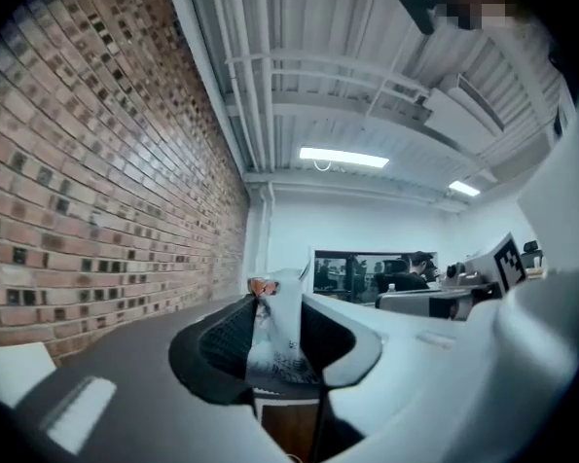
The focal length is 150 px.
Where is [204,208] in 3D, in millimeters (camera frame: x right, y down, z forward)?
(-743, -200, 1165)

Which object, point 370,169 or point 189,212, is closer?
point 189,212

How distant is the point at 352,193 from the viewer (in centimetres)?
270.4

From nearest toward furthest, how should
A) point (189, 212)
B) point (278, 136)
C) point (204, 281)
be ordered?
point (189, 212), point (204, 281), point (278, 136)

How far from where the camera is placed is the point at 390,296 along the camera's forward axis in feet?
0.440

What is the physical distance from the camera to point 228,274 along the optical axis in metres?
1.902

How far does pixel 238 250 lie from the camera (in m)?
2.405

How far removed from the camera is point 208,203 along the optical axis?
4.027 ft

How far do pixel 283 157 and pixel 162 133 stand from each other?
7.408ft

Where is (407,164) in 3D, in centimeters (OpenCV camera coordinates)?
(234.2, -127.3, 236.2)

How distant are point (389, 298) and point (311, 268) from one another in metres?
2.791

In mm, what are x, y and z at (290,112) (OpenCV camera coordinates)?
(36, -1314, 1353)

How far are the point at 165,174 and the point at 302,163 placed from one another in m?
2.518

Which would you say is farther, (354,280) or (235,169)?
(354,280)

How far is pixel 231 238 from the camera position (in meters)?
1.960

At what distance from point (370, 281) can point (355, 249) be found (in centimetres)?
78.7

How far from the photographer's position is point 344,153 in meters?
1.608

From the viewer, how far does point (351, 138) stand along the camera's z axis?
2.004 meters

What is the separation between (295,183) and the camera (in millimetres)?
2418

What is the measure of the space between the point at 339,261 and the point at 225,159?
269.0 cm

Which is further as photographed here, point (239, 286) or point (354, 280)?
point (354, 280)

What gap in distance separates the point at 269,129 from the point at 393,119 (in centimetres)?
154.6

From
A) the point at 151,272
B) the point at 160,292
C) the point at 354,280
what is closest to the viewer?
the point at 151,272
